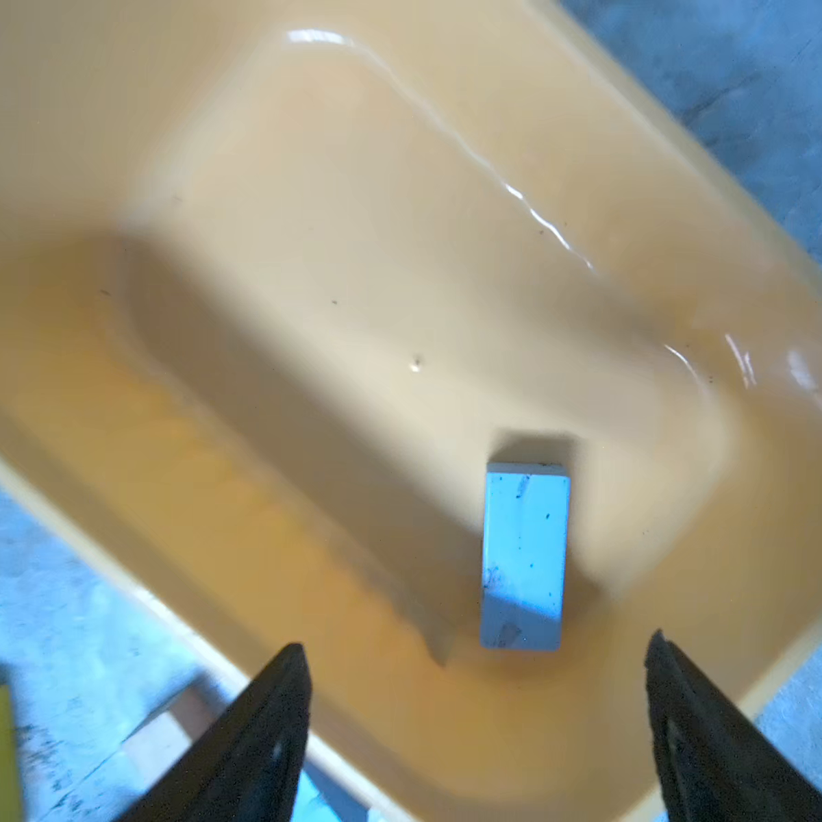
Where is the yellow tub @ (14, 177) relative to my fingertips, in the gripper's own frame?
left 0.136 metres, up 0.083 metres and forward 0.086 metres
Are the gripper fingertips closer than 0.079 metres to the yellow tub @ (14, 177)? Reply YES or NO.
NO
